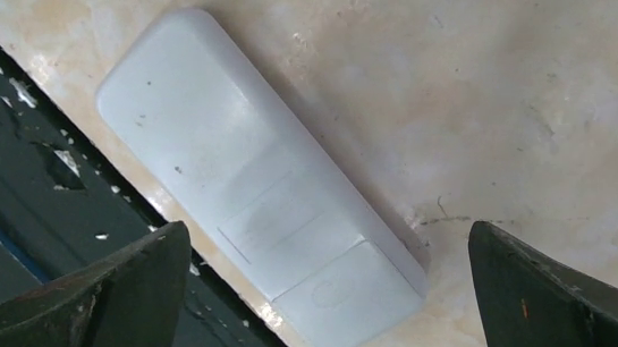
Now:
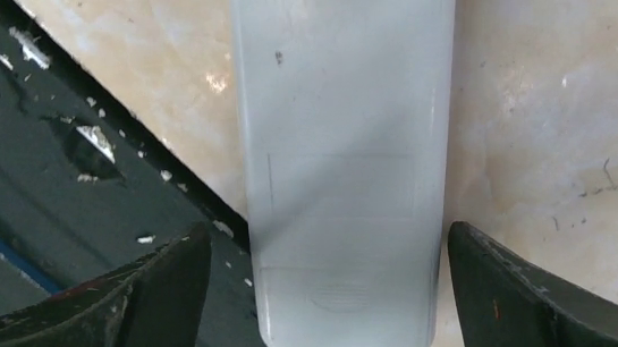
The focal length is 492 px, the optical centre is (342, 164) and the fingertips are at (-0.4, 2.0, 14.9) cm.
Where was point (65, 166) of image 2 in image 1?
[45, 178]
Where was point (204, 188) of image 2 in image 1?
[143, 200]
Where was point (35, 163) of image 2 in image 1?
[25, 175]
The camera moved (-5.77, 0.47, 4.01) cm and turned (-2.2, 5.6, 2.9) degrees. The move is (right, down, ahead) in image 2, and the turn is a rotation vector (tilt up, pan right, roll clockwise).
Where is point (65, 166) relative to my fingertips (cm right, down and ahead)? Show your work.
In image 1: (45, 178)
Lens distortion: small
Without the rotation = (45, 178) rotated by (2.2, -5.6, -2.9) degrees = (-24, 177)
Disparity in x = -24 - 65 = -89 px
Pixels from centre = -24 - 342 = -366 px
Depth = (focal length * move right - pixels from centre * move ahead) / disparity = (492 * (-5.77) - (-366) * 4.01) / (-89) = (-2838.84 - (-1467.66)) / (-89) = -1371.18 / (-89) = 15.4 cm
Right of the camera = (x - centre x) * depth / focal length = (65 - 342) * 15.4 / 492 = -8.7 cm
Down from the camera = (y - centre y) * depth / focal length = (166 - 164) * 15.4 / 492 = 0.1 cm
From the fingertips = (right, down, depth) - fingertips = (-8.7, 0.1, 15.4) - (-0.4, 2.0, 14.9) = (-8.3, -1.9, 0.5) cm
Between the fingers? no
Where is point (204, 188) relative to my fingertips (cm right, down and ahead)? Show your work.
In image 1: (143, 200)
Lens distortion: small
Without the rotation = (143, 200) rotated by (2.2, -5.6, -2.9) degrees = (87, 194)
Disparity in x = 87 - 204 = -117 px
Pixels from centre = 87 - 342 = -255 px
Depth = (focal length * move right - pixels from centre * move ahead) / disparity = (492 * (-5.77) - (-255) * 4.01) / (-117) = (-2838.84 - (-1022.55)) / (-117) = -1816.29 / (-117) = 15.5 cm
Right of the camera = (x - centre x) * depth / focal length = (204 - 342) * 15.5 / 492 = -4.3 cm
Down from the camera = (y - centre y) * depth / focal length = (188 - 164) * 15.5 / 492 = 0.8 cm
From the fingertips = (right, down, depth) - fingertips = (-4.3, 0.8, 15.5) - (-0.4, 2.0, 14.9) = (-3.9, -1.2, 0.6) cm
Between the fingers? maybe
